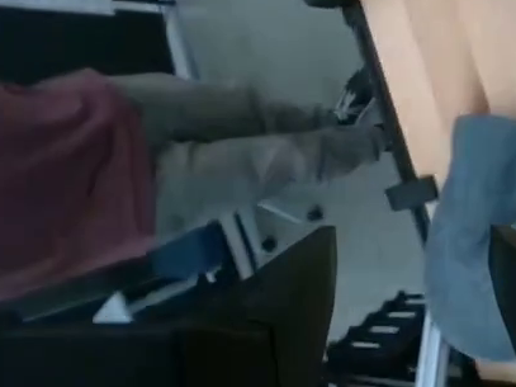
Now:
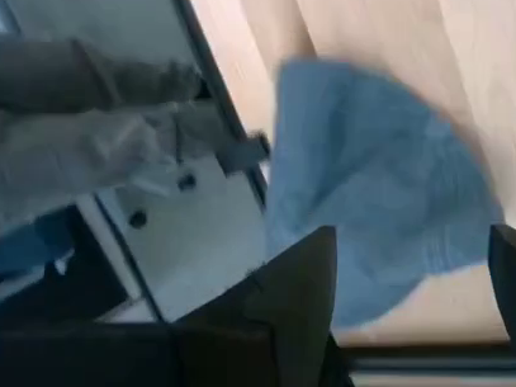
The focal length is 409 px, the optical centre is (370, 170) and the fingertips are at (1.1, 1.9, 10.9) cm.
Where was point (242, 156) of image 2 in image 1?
[410, 196]
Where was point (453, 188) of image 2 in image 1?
out of view
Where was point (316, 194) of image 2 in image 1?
[486, 232]
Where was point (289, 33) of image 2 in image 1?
[467, 92]
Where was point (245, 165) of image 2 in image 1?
[411, 204]
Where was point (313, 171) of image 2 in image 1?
[484, 212]
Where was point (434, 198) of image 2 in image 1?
out of view
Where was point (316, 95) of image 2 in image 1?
[493, 147]
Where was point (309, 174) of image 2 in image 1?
[481, 214]
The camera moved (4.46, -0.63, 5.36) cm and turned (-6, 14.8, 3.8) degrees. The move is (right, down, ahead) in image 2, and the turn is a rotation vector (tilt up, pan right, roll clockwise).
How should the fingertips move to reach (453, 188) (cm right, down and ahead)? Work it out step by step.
In image 1: out of view, so can't triangulate
Depth ≈ 25.9 cm
Right of the camera = (x − centre x) × depth / focal length = (453 − 370) × 25.9 / 409 = 5.3 cm
Down from the camera = (y − centre y) × depth / focal length = (188 − 170) × 25.9 / 409 = 1.1 cm
Offset = (right, down, depth) − fingertips = (5.3, 1.1, 25.9) − (1.1, 1.9, 10.9) = (4.2, -0.8, 15.0) cm
Would the fingertips close on that exact spot? no
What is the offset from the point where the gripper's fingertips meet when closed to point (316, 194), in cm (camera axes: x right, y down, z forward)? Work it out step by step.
In image 1: (486, 232)
Lens distortion: small
Without the rotation = (486, 232) rotated by (6, -14.8, -3.8) degrees = (379, 183)
Disparity in x = 379 − 316 = 63 px
Pixels from centre = 379 − 370 = 9 px
Depth = (focal length × move right − pixels from centre × move ahead) / disparity = (409 × 4.46 − 9 × 5.36) / 63 = (1824.14 − 48.24) / 63 = 1775.9 / 63 = 28.2 cm
Right of the camera = (x − centre x) × depth / focal length = (316 − 370) × 28.2 / 409 = -3.7 cm
Down from the camera = (y − centre y) × depth / focal length = (194 − 170) × 28.2 / 409 = 1.7 cm
Offset = (right, down, depth) − fingertips = (-3.7, 1.7, 28.2) − (1.1, 1.9, 10.9) = (-4.8, -0.2, 17.3) cm
Would the fingertips close on that exact spot? no
